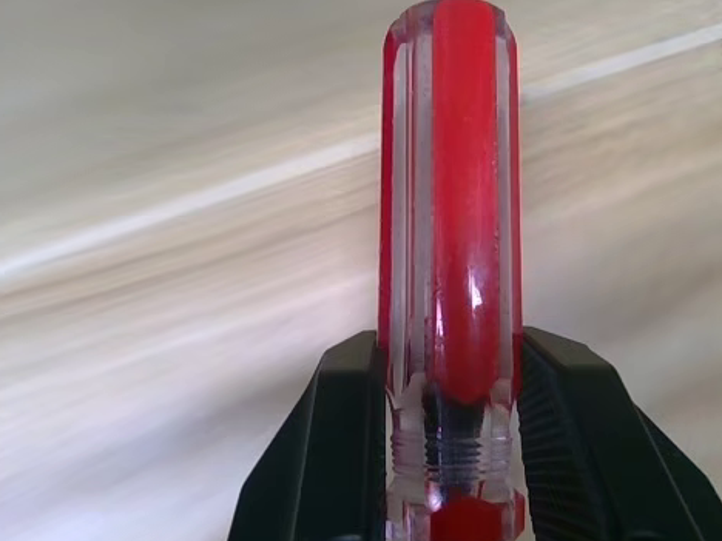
which one closer to camera, the surface at x=403, y=97 or the surface at x=556, y=427? The closer one is the surface at x=556, y=427.
which one closer to camera, the surface at x=648, y=184 or the red-handled screwdriver at x=449, y=292? The closer one is the red-handled screwdriver at x=449, y=292.
which one closer to camera, the surface at x=387, y=156 or the surface at x=190, y=450? The closer one is the surface at x=387, y=156.
which one closer to camera, the surface at x=451, y=82 or the surface at x=28, y=378? The closer one is the surface at x=451, y=82.
I need the actual distance from the red-handled screwdriver at x=449, y=292 to the surface at x=556, y=427, not the on-screen one. ~1.0 inches
In three-dimensional space, how far apart are the surface at x=451, y=82 and the surface at x=648, y=184? Somewhere around 2.6 inches.
